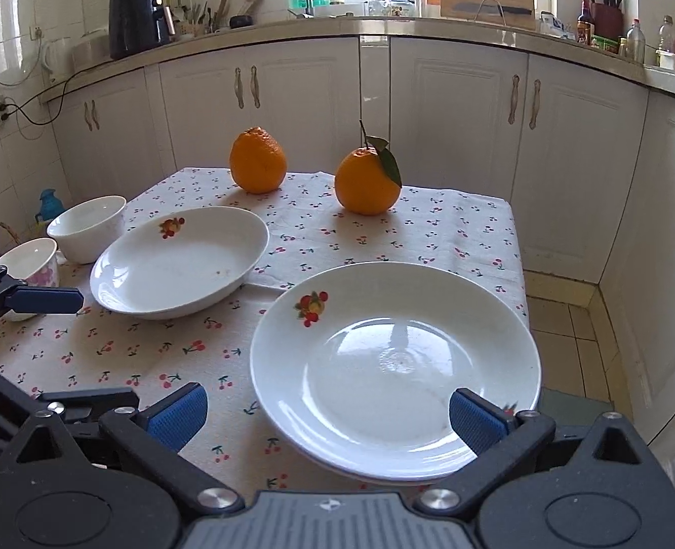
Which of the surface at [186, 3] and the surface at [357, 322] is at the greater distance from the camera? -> the surface at [186, 3]
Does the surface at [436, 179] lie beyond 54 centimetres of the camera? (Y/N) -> Y
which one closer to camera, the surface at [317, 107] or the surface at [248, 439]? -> the surface at [248, 439]
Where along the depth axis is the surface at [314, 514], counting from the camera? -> 4.9 centimetres
